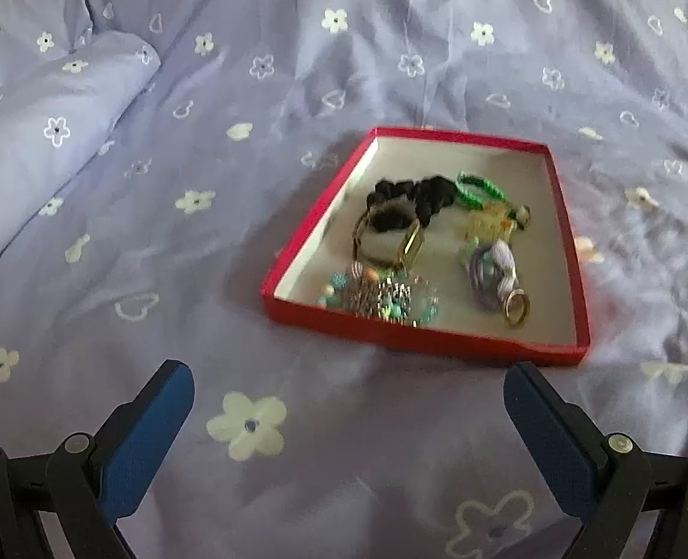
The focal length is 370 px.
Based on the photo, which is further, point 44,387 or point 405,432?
point 44,387

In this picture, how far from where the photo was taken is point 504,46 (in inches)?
19.02

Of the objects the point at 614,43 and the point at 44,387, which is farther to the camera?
the point at 614,43

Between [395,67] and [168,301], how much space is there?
46.9cm

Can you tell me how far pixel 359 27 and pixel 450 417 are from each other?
1.837ft

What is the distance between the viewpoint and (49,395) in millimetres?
196

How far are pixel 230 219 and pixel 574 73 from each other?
23.53 inches

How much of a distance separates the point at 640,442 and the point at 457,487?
0.097 metres

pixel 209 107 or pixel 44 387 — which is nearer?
pixel 44 387

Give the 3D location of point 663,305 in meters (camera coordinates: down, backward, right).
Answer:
(0.025, -0.213, 0.251)

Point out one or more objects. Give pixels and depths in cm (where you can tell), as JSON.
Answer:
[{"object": "metal ring", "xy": [517, 308]}, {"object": "green braided band", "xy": [478, 188]}, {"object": "yellowish clip", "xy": [486, 227], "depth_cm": 27.9}]

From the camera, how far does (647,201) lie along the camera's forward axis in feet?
0.995

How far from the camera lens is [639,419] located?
135 mm

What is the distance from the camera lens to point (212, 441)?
6.97 inches

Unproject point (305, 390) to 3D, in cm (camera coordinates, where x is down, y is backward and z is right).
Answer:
(6.4, -20.7, -2.2)

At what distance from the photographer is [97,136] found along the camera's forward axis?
45.2 cm

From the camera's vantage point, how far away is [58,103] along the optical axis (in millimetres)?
369

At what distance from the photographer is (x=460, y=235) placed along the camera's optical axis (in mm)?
303
